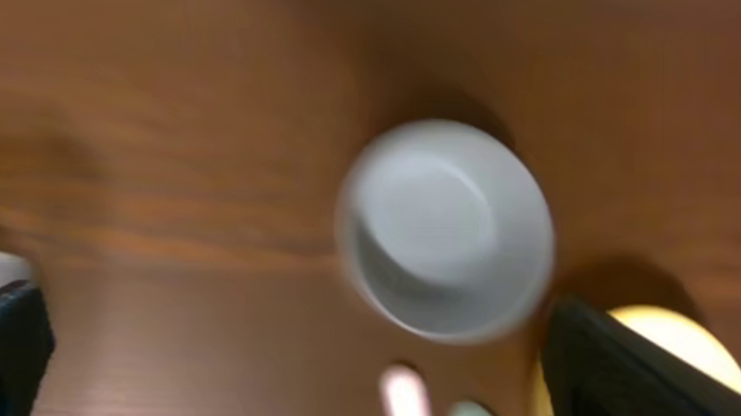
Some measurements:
<question>What is the depth value of the white bowl at (444, 222)?
1: 170mm 2: 771mm 3: 80mm 4: 362mm</question>
<answer>4</answer>
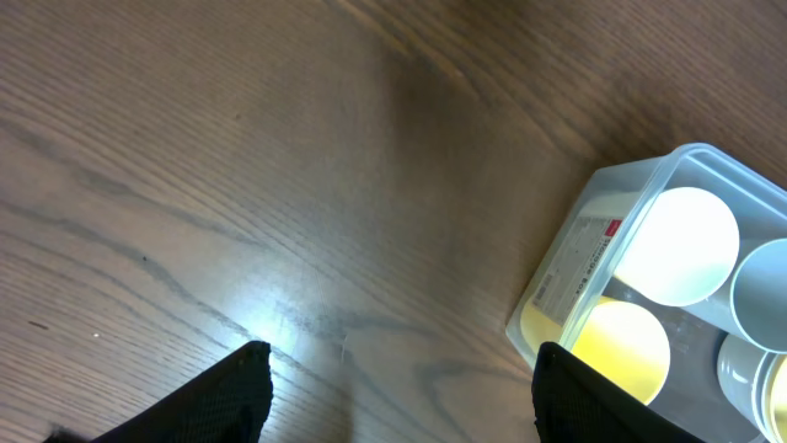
<question>What is the depth value of the white cup at (676, 265)?
1: 250mm 2: 423mm</question>
<answer>1</answer>
